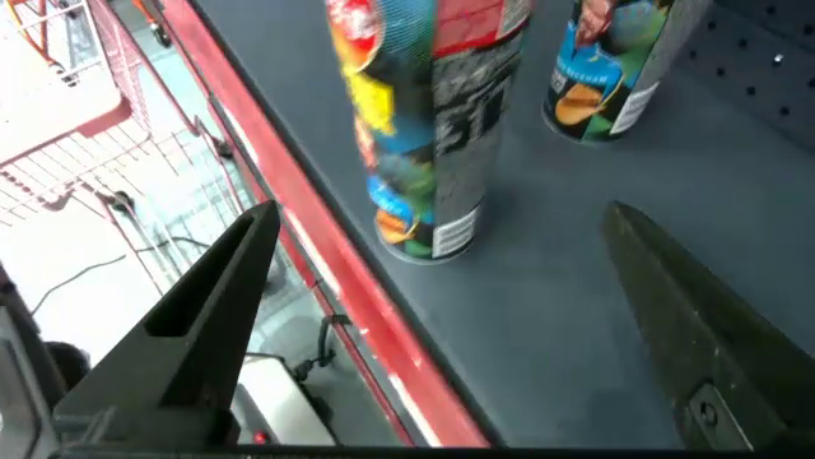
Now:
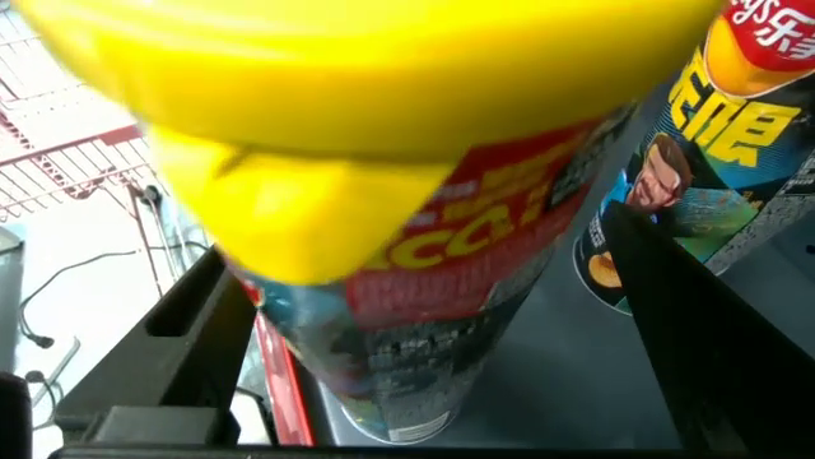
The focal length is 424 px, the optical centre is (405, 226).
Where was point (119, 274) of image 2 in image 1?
[110, 282]
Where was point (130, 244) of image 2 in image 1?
[115, 250]
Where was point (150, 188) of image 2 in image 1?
[120, 193]
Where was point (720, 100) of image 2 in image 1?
out of view
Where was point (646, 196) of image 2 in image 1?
[588, 30]
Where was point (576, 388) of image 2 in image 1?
[562, 201]
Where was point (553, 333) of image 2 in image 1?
[537, 168]
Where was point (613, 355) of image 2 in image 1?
[585, 174]
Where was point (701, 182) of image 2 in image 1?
[623, 2]
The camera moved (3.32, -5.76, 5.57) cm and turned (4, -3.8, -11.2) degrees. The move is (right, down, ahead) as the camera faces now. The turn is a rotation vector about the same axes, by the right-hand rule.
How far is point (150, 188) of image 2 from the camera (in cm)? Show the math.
In image 1: (120, 193)
Lens distortion: small
Without the rotation = (120, 193) rotated by (-4, 3.8, 11.2) degrees = (169, 174)
Parallax in x = 169 - 150 = 19 px
Pixels from centre = 169 - 405 = -236 px
Depth = (focal length * move right - pixels from centre * move ahead) / parallax = (424 * 3.32 - (-236) * 5.57) / 19 = (1407.68 - (-1314.52)) / 19 = 2722.2 / 19 = 143.3 cm
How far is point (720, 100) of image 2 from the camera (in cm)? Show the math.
In image 1: out of view, so can't triangulate
Depth by eye ~ 13.4 cm
